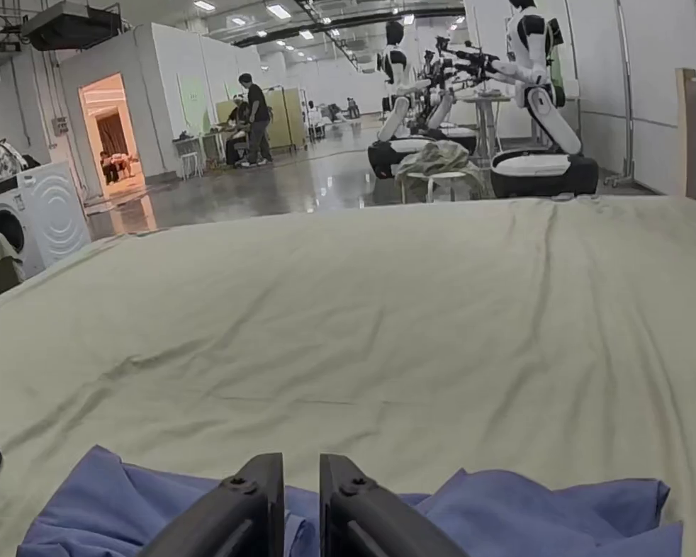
What is the Euclidean distance between the spot at (225, 300) and the spot at (446, 409)? Measure in m. Answer in JSON. Answer: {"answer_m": 0.41}
Depth of the spot at (521, 225) from the viewer? Measure in m. Answer in JSON. Answer: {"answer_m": 0.83}
ok so the spot at (446, 409) and the spot at (79, 228), which one is further away from the camera in this shot
Answer in JSON. Answer: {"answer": "spot at (79, 228)"}
Distance of the spot at (404, 132) from the lens? Measure in m. Answer in JSON. Answer: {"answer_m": 4.22}
How far is the spot at (79, 228) away from the spot at (521, 225)? Measure in m. Answer in JSON. Answer: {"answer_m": 2.98}
